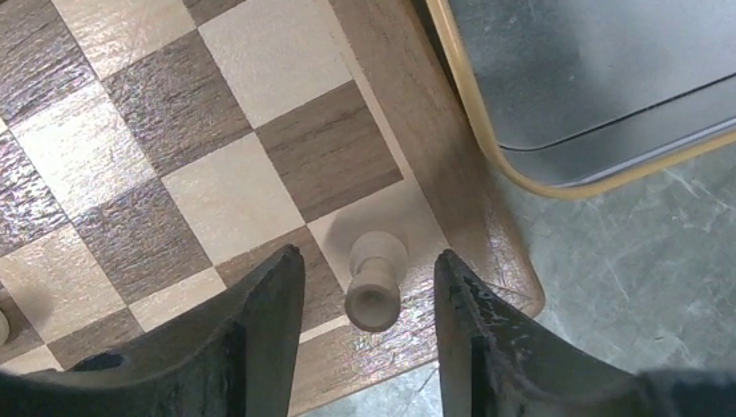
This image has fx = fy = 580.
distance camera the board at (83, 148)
around 161 mm
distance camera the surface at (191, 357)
around 79 mm
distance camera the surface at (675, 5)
around 158 mm
